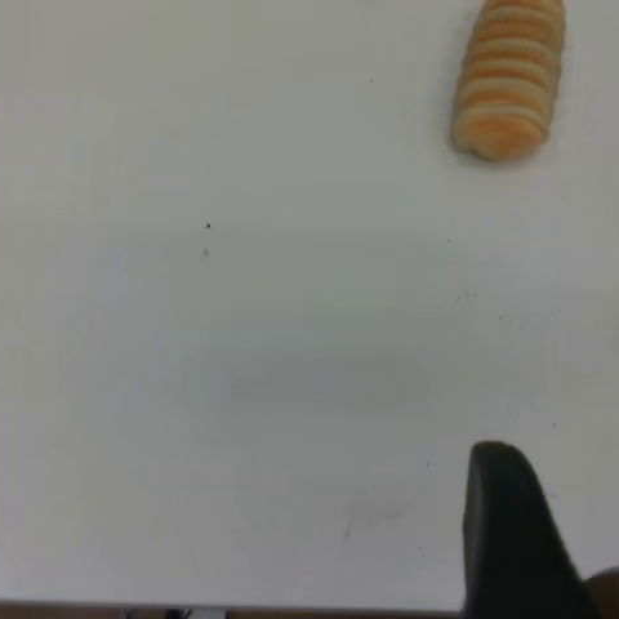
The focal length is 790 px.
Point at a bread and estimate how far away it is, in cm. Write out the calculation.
Pixel: (510, 78)
Edge pixels: (461, 68), (559, 86)
Span in pixels = √((559 - 461)² + (86 - 68)²) = 100 px
True span ≈ 6.5 cm
Distance = focal length · true span / span in pixels = 790 · 6.5 / 100 = 51.4 cm
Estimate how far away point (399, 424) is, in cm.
44.6
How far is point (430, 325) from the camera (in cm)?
47.5
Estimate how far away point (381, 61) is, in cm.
56.9
